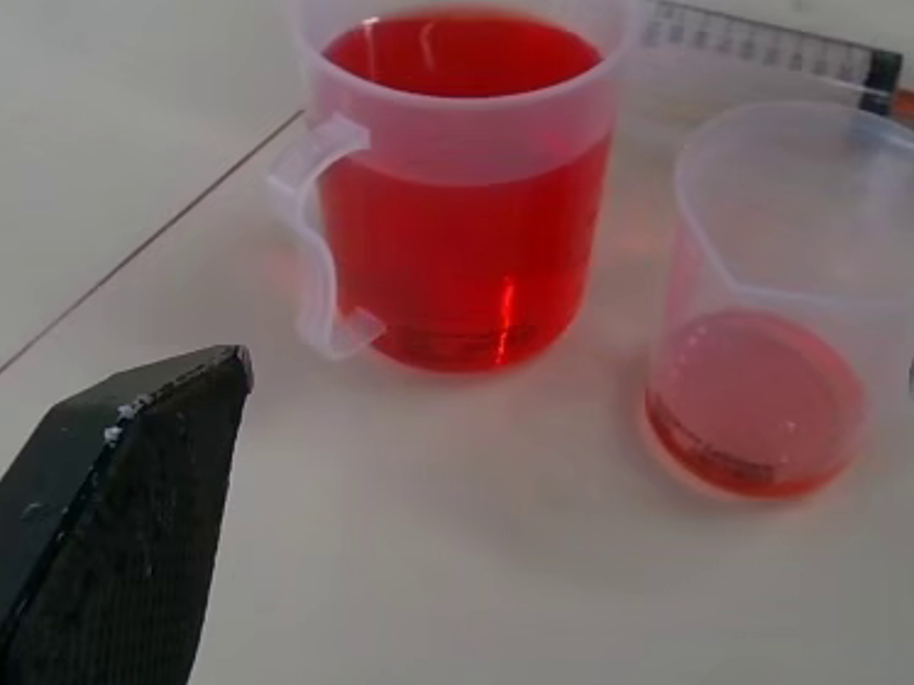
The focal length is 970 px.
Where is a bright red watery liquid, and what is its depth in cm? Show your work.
Position in the image: (751, 402)
Edges: (653, 375), (855, 433)
Span in pixels = sqrt((855 - 653)^2 + (433 - 375)^2) = 210 px
Physical span ≈ 5.5 cm
Distance from the camera = focal length * physical span / span in pixels = 970 * 5.5 / 210 = 25.4 cm
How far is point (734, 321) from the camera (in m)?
0.22
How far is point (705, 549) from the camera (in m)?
0.26
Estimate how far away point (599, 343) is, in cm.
30.1
